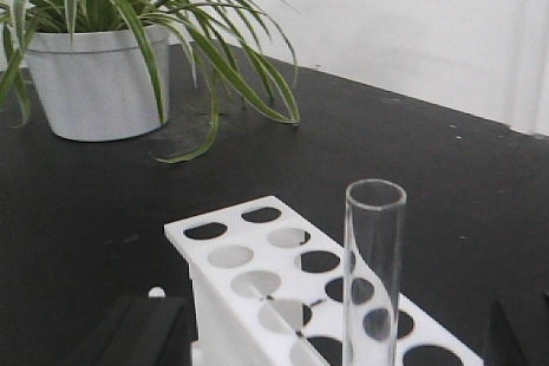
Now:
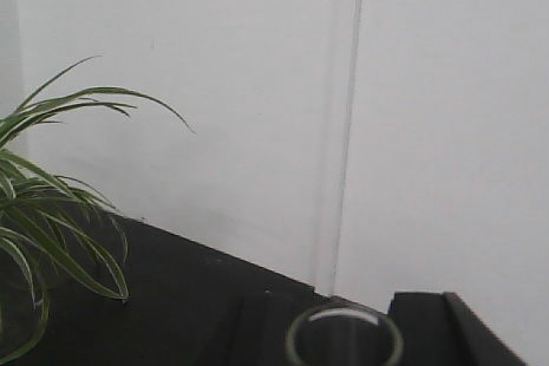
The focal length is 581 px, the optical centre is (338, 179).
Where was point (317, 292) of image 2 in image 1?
[513, 129]
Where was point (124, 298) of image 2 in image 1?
[295, 122]
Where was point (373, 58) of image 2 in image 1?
out of view
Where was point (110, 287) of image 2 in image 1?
[281, 112]
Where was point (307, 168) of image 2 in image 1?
out of view
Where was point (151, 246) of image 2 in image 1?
[326, 87]
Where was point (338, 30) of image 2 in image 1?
out of view
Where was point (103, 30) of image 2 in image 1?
out of view
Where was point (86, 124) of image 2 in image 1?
out of view
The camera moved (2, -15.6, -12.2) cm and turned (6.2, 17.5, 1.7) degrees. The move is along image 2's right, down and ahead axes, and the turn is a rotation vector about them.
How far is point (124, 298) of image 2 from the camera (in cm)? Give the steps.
Match in image 1: (295, 122)
Lens distortion: small
Without the rotation = (295, 122) rotated by (-6.2, -17.5, -1.7) degrees = (106, 188)
Parallax in y = 188 - 298 = -110 px
Pixels from centre = 188 - 179 = 9 px
Depth = (focal length * move down - pixels from centre * move ahead) / parallax = (581 * (-15.6) - 9 * (-12.2)) / (-110) = (-9063.6 - (-109.8)) / (-110) = -8953.8 / (-110) = 81.4 cm
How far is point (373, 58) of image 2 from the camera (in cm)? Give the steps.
Match in image 1: out of view, so can't triangulate
Estimated depth: about 77.5 cm
